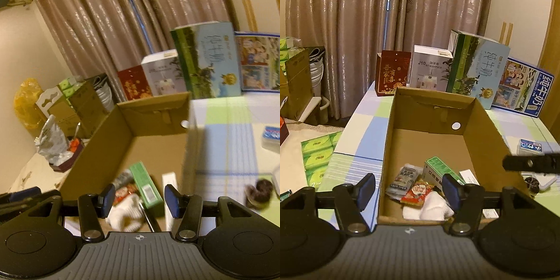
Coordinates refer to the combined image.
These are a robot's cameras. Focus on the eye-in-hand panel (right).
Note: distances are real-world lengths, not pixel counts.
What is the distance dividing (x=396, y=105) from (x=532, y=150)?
0.422 meters

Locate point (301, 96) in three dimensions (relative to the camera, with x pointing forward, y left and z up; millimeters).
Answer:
(968, 788, 283)

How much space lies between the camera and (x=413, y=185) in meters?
0.333

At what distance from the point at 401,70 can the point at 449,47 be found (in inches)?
8.22

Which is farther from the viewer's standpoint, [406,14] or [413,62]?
[406,14]

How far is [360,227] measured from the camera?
60mm

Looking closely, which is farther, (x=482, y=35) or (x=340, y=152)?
(x=482, y=35)

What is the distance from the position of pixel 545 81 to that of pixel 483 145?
53.6 centimetres

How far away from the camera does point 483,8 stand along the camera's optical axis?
1.125 m

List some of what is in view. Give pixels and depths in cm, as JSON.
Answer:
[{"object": "grey sachet", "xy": [403, 181], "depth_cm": 33.0}, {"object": "white cloth", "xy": [431, 209], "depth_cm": 27.5}, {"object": "cardboard box", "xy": [485, 135], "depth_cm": 38.3}]

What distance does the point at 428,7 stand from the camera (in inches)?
45.06

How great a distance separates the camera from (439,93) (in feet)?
1.409

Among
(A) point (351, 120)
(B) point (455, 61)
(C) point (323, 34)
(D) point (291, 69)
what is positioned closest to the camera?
(A) point (351, 120)

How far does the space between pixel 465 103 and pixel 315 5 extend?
160.8cm

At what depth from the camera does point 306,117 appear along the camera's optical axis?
1001 mm

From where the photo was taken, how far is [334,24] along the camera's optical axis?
112.9 centimetres

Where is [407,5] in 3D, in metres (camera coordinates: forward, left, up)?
(1.124, 0.084, 1.071)

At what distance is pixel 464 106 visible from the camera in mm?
452
